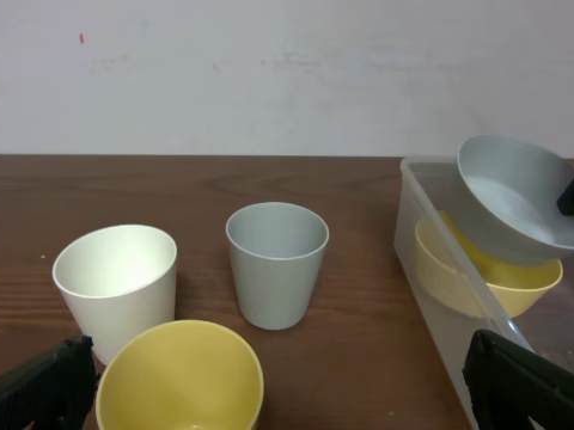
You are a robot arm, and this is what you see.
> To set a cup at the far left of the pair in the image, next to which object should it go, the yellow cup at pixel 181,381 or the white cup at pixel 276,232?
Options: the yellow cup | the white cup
the yellow cup
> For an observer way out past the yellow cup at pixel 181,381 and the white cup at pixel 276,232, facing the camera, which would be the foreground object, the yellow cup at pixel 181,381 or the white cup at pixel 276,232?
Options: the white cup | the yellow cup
the white cup
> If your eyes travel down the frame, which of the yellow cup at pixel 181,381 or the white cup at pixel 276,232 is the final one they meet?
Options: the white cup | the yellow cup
the yellow cup
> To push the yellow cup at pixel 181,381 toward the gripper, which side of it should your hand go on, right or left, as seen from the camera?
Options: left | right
left
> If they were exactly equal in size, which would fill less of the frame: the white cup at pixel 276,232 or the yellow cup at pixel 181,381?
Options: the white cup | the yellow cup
the white cup
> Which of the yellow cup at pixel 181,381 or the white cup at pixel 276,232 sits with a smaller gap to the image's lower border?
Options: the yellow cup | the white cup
the yellow cup
